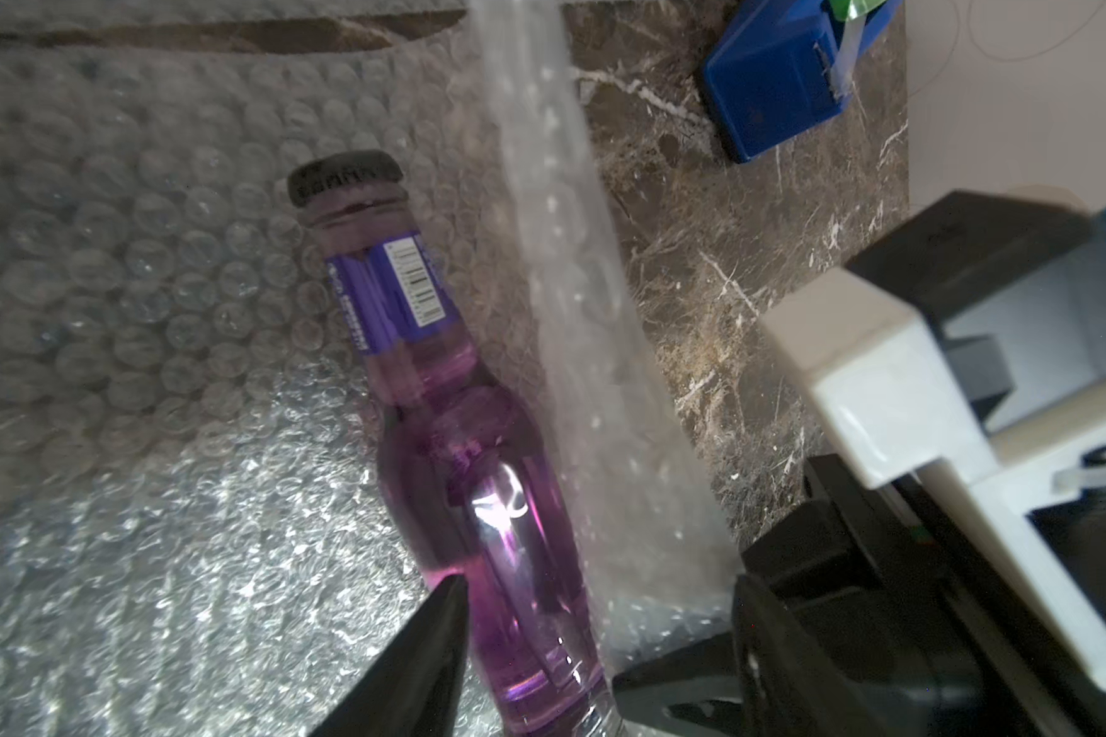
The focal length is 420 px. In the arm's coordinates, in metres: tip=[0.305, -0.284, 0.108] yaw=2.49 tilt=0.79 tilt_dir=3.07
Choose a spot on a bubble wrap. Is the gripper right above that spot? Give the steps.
Bubble wrap: pixel (186, 8)
Going straight down, the gripper lands at: (509, 529)
Gap right in the picture ≈ -0.067 m
Gap up in the picture ≈ 0.137 m
Picture right, in the arm's axes = (cos(yaw), sin(yaw)) = (cos(2.49), sin(2.49)) = (-0.795, 0.606)
Picture up, in the arm's axes = (-sin(yaw), cos(yaw)) = (-0.606, -0.795)
Move = gap right × picture right + gap up × picture up = -0.067 × (-0.795, 0.606) + 0.137 × (-0.606, -0.795) = (-0.030, -0.150) m
Goal = tip + move = (0.305, -0.284) + (-0.030, -0.150) = (0.275, -0.434) m
Length of the move = √((-0.030)² + (-0.150)²) = 0.153 m
Lined up (within 0.02 m)? 0.153 ≥ 0.02, so no
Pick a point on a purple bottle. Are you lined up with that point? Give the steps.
Purple bottle: pixel (468, 486)
Going straight down, the gripper lands at: (509, 529)
Gap right in the picture ≈ -0.011 m
Gap up in the picture ≈ 0.014 m
Picture right, in the arm's axes = (cos(yaw), sin(yaw)) = (cos(2.49), sin(2.49)) = (-0.795, 0.606)
Picture up, in the arm's axes = (-sin(yaw), cos(yaw)) = (-0.606, -0.795)
Move = gap right × picture right + gap up × picture up = -0.011 × (-0.795, 0.606) + 0.014 × (-0.606, -0.795) = (0.000, -0.018) m
Goal = tip + move = (0.305, -0.284) + (0.000, -0.018) = (0.305, -0.302) m
Length of the move = √(0.000² + (-0.018)²) = 0.018 m
Lined up (within 0.02 m)? 0.018 < 0.02, so yes
